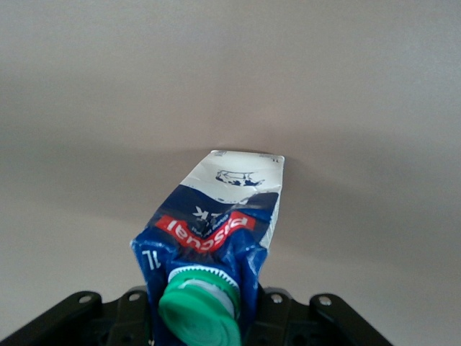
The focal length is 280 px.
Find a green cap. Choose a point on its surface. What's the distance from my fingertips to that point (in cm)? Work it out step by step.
Where the fingertips would meet: pixel (214, 275), depth ≈ 16.4 cm
Green cap: pixel (199, 304), depth ≈ 9.2 cm
Ahead = object depth − fingertip depth = 9.2 − 16.4 = -7.2 cm
Right of the fingertips ≈ 0.0 cm
Down from the fingertips ≈ -1.7 cm
Straight-line distance = √(ahead² + right² + down²) = √((-7.2)² + 0.0² + (-1.7)²) = 7.4 cm
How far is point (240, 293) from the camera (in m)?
0.105
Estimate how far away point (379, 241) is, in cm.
31.7
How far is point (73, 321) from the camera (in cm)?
9.8
